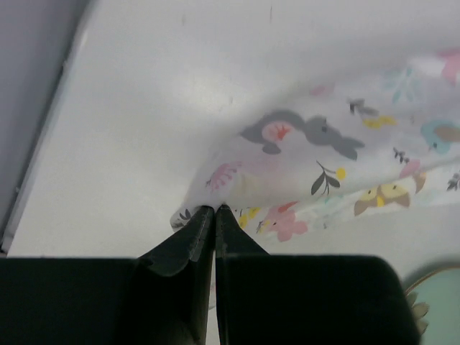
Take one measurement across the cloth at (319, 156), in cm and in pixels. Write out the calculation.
True size ≈ 18.1 cm
Opposite edges: (305, 92), (335, 224)
Size in the image = √((335 − 305)² + (224 − 92)²) = 135 px
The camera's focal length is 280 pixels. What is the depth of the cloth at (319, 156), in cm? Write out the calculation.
Depth = focal length × true size / size in the image = 280 × 18.1 / 135 = 37.5 cm
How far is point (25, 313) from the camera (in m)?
0.031
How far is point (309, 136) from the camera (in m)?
0.346
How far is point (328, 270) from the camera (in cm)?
3.4
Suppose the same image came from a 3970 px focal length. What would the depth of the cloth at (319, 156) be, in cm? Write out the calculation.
Depth = focal length × true size / size in the image = 3970 × 18.1 / 135 = 532.3 cm
